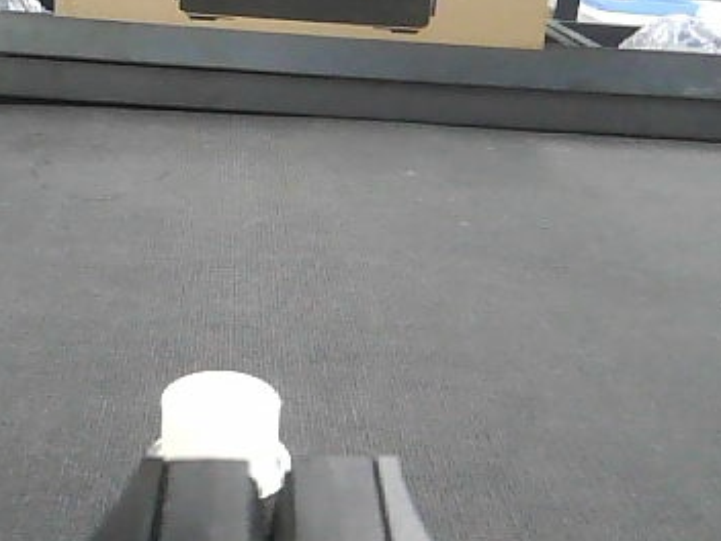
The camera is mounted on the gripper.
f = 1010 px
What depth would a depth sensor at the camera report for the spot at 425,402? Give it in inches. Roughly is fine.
Its depth is about 18 inches.
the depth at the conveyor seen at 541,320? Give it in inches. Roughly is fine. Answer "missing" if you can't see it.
I'd estimate 22 inches.
